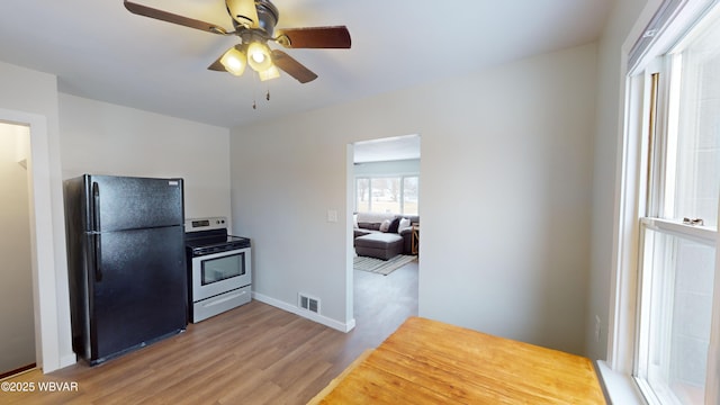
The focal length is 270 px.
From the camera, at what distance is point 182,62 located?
192cm

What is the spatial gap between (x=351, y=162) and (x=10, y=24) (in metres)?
2.37

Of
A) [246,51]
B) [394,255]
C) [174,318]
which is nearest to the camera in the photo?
[246,51]

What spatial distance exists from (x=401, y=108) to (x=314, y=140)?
3.54ft

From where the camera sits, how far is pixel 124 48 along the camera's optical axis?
1.74 metres

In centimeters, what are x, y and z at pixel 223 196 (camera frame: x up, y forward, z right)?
(9, 385, -196)

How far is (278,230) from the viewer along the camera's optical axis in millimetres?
3398

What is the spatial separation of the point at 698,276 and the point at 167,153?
424cm

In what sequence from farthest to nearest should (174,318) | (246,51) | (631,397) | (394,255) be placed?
(394,255) → (174,318) → (246,51) → (631,397)

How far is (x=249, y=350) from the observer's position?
8.23ft

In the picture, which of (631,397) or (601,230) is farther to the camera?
(601,230)

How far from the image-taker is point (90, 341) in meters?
2.23

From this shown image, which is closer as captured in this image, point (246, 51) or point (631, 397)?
point (631, 397)

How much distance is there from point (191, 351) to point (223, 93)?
94.9 inches

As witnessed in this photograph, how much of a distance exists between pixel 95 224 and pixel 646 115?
3496mm

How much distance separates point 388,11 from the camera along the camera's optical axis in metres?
1.38

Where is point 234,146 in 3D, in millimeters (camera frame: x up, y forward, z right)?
(793, 3832, -1786)

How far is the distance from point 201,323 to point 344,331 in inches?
63.3

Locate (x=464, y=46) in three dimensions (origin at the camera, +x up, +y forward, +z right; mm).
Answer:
(987, 1705, 659)

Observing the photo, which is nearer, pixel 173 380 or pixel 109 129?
pixel 173 380

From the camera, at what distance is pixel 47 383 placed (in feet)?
6.72

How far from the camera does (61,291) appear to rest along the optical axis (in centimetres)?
222

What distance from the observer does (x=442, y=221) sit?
2201 mm
